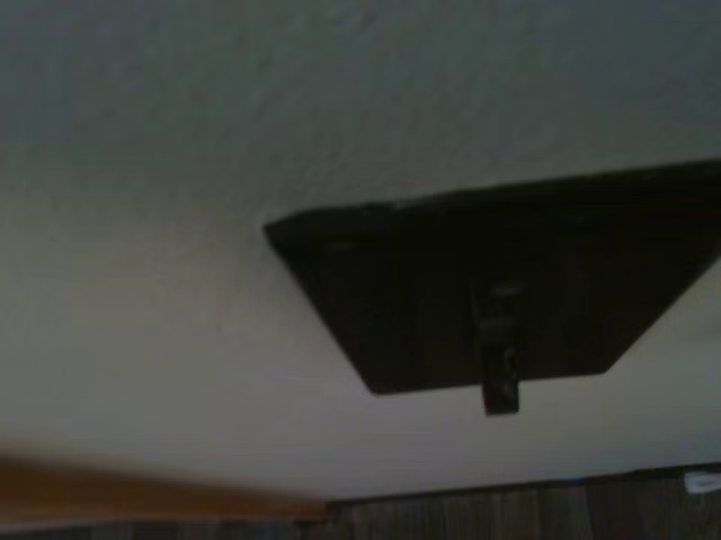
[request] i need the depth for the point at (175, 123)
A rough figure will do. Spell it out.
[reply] eight centimetres
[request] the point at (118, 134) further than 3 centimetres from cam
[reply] yes
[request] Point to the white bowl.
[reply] no white bowl in this image
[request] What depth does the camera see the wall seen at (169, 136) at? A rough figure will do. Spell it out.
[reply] nine centimetres
